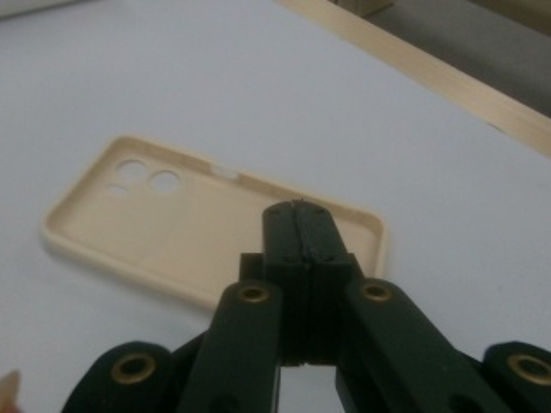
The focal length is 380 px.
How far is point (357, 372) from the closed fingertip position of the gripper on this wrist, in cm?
5.3

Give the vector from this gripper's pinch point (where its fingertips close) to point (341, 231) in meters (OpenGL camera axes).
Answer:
(0.033, -0.007, -0.097)

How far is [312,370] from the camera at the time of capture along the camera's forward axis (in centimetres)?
16.3

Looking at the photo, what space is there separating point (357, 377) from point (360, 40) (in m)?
0.377

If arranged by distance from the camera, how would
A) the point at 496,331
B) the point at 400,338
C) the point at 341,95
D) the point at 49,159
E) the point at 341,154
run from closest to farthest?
the point at 400,338, the point at 496,331, the point at 49,159, the point at 341,154, the point at 341,95

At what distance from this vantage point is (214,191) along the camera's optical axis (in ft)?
0.708

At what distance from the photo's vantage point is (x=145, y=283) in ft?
0.581

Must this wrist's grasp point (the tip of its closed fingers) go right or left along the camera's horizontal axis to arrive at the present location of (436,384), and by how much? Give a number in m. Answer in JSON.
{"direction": "right", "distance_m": 0.017}

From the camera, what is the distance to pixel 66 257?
7.04 inches

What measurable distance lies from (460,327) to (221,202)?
138 millimetres

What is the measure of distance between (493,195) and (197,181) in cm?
18.7

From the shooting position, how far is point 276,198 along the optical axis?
8.63 inches

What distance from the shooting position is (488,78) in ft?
5.591

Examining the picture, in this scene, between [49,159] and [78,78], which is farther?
[78,78]

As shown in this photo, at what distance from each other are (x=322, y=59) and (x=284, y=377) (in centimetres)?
25.5

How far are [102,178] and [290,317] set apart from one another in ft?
0.570

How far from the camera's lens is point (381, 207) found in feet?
0.742

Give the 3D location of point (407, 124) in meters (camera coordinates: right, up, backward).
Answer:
(0.096, 0.060, -0.278)

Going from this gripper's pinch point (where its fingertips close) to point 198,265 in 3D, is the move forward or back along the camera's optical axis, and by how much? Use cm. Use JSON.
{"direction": "forward", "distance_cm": 7.4}

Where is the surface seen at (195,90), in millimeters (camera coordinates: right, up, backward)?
(-58, 84, -269)

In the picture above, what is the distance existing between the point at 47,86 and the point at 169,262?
16.4cm

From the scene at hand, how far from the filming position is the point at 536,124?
0.333 meters

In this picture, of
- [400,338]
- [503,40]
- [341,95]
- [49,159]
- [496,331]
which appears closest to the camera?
[400,338]

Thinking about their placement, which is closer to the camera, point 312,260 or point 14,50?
point 312,260

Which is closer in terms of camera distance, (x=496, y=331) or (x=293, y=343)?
(x=293, y=343)

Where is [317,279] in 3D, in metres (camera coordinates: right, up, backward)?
(0.008, -0.015, -0.076)

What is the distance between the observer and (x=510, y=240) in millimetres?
222
